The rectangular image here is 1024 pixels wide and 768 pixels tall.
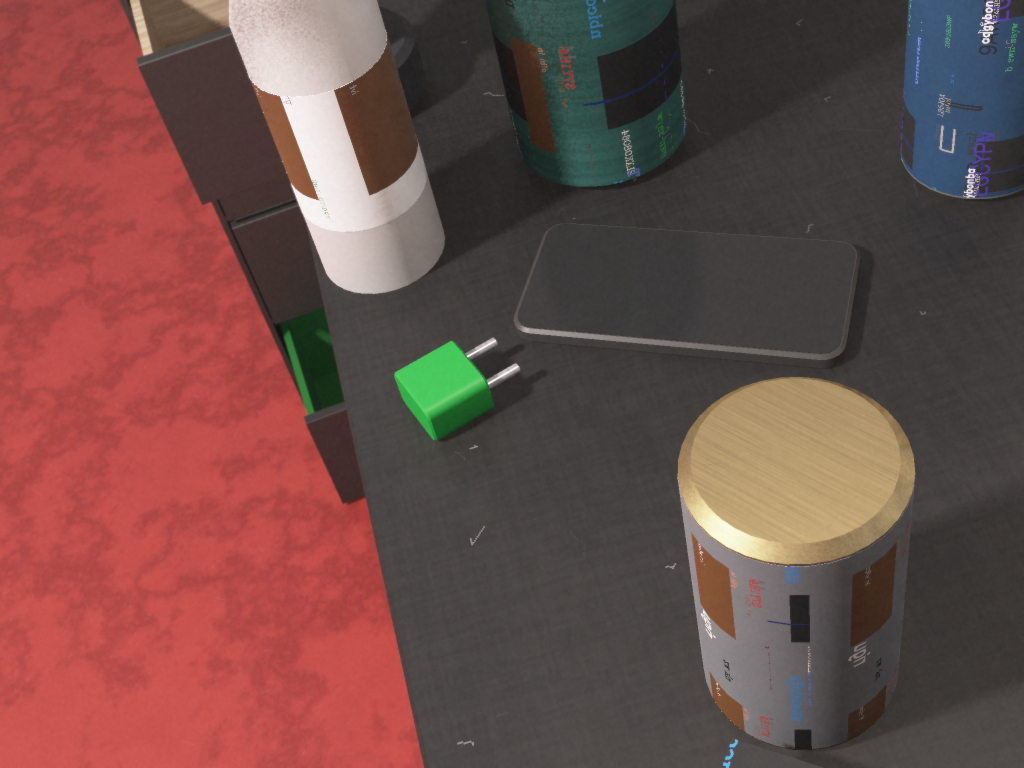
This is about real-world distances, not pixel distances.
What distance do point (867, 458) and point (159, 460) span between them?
140.2 cm

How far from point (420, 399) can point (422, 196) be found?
107 millimetres

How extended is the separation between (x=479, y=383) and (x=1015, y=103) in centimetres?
24.9

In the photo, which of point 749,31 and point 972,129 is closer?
point 972,129

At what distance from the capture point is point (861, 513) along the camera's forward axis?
0.366 meters

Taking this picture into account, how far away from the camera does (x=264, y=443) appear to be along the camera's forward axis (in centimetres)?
166.0

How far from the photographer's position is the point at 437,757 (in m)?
0.475

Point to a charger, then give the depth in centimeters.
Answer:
(449, 387), 55.8 centimeters

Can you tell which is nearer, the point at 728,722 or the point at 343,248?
the point at 728,722

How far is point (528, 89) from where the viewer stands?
2.014 feet

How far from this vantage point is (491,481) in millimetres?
549

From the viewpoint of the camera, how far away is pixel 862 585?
378 mm

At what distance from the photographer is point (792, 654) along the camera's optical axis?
0.401 m

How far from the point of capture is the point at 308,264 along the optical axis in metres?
1.501

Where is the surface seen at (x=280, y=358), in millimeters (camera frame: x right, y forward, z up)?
(-299, 1749, 33)

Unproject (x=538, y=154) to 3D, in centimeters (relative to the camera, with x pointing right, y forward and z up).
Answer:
(1.3, 64.4, 10.9)

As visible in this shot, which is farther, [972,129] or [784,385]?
[972,129]

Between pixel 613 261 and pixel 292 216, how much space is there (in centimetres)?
89.6
